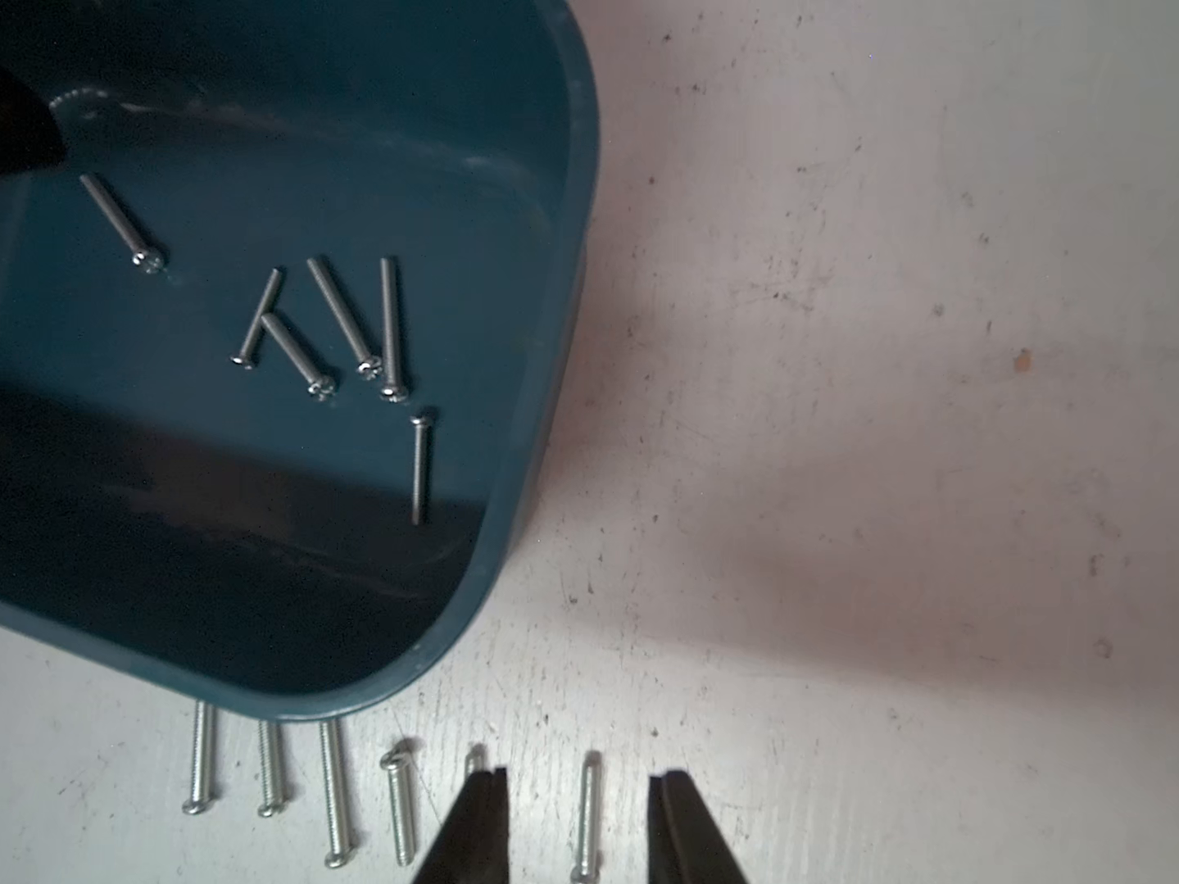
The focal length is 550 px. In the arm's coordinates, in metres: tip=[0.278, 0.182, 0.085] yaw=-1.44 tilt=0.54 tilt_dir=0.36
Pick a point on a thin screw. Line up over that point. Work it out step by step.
Thin screw: pixel (323, 383)
Going straight down, the gripper lands at: (634, 680)
Error right in the picture ≈ -0.102 m
Error up in the picture ≈ 0.088 m
Picture right, in the arm's axes = (cos(yaw), sin(yaw)) = (cos(-1.44), sin(-1.44)) = (0.130, -0.991)
Picture up, in the arm's axes = (-sin(yaw), cos(yaw)) = (0.991, 0.130)
Move = error right × picture right + error up × picture up = -0.102 × (0.130, -0.991) + 0.088 × (0.991, 0.130) = (0.074, 0.113) m
Target = tip + move = (0.278, 0.182) + (0.074, 0.113) = (0.352, 0.295) m
Length of the move = √(0.074² + 0.113²) = 0.135 m
Already lined up (within 0.02 m)? 0.135 ≥ 0.02, so no
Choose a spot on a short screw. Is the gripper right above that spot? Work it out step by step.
Short screw: pixel (585, 875)
Going straight down, the gripper lands at: (634, 680)
Error right in the picture ≈ -0.016 m
Error up in the picture ≈ -0.057 m
Picture right, in the arm's axes = (cos(yaw), sin(yaw)) = (cos(-1.44), sin(-1.44)) = (0.130, -0.991)
Picture up, in the arm's axes = (-sin(yaw), cos(yaw)) = (0.991, 0.130)
Move = error right × picture right + error up × picture up = -0.016 × (0.130, -0.991) + (-0.057) × (0.991, 0.130) = (-0.059, 0.008) m
Target = tip + move = (0.278, 0.182) + (-0.059, 0.008) = (0.219, 0.190) m
Length of the move = √((-0.059)² + 0.008²) = 0.060 m
Lined up (within 0.02 m)? 0.060 ≥ 0.02, so no
